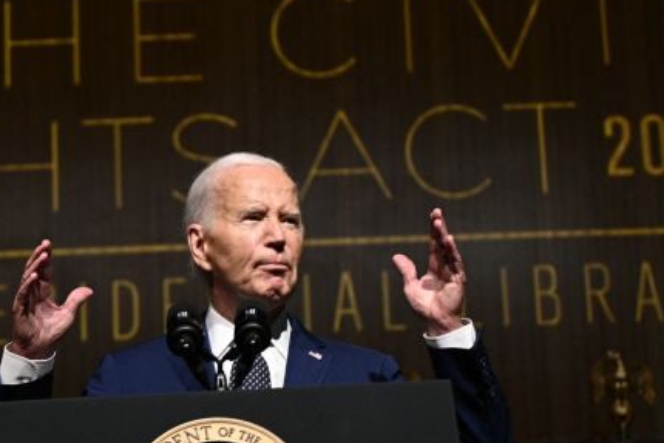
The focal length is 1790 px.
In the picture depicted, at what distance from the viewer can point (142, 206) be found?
20.8ft

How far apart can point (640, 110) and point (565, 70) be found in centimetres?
30

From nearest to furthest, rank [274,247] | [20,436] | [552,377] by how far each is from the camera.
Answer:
1. [20,436]
2. [274,247]
3. [552,377]

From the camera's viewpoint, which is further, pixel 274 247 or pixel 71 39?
pixel 71 39

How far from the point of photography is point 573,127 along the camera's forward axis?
643 centimetres

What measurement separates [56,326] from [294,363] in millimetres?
455

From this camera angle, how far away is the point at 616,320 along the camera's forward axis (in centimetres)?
628

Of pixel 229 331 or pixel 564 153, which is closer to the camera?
pixel 229 331

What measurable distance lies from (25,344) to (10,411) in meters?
0.69

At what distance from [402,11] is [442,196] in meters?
0.71

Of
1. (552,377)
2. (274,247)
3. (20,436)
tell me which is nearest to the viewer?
(20,436)

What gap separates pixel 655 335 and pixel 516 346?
477 mm

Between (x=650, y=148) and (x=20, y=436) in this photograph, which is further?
(x=650, y=148)

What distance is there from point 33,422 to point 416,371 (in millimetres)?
3868

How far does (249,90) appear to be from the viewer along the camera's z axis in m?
6.43

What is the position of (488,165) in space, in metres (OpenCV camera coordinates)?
(0.55, -0.20, 6.39)

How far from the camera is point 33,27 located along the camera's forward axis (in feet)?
21.2

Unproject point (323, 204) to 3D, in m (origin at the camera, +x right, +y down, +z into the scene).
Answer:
(-0.03, -0.06, 6.33)

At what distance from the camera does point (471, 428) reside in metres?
3.07

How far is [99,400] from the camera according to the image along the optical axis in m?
2.40

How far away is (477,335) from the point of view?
121 inches

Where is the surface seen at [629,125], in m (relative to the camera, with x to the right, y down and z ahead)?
(1.05, -0.34, 6.44)

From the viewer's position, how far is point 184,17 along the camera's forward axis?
650cm
